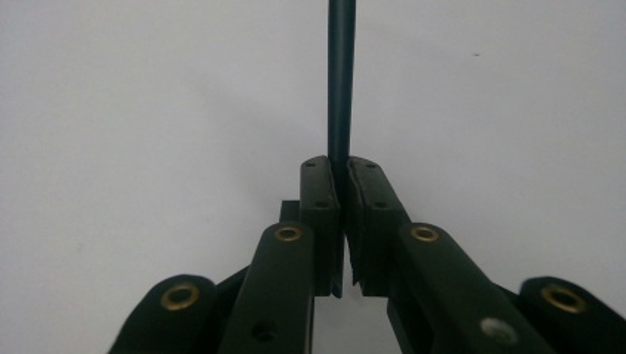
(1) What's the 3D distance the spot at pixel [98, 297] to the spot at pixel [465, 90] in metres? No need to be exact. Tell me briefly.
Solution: 0.20 metres or so.
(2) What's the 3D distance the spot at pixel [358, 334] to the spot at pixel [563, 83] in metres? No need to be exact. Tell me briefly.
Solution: 0.17 metres or so.
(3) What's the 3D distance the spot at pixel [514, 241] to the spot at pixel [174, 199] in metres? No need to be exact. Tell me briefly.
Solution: 0.15 metres or so.
